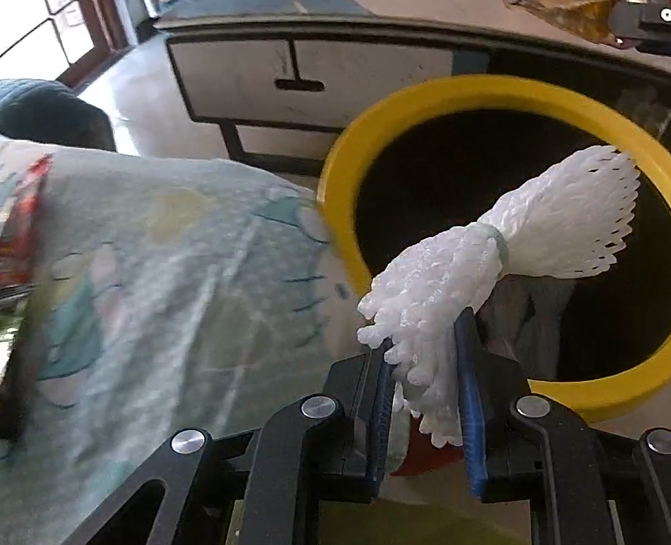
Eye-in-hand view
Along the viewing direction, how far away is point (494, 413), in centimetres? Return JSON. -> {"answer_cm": 7.7}
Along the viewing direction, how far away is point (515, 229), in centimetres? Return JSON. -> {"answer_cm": 13.0}
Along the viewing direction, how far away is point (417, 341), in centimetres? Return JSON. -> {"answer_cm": 10.0}
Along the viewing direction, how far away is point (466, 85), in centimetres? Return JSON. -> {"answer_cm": 29.8}
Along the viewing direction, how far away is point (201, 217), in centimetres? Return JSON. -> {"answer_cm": 18.2}
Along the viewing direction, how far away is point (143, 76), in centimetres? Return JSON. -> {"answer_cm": 150.8}
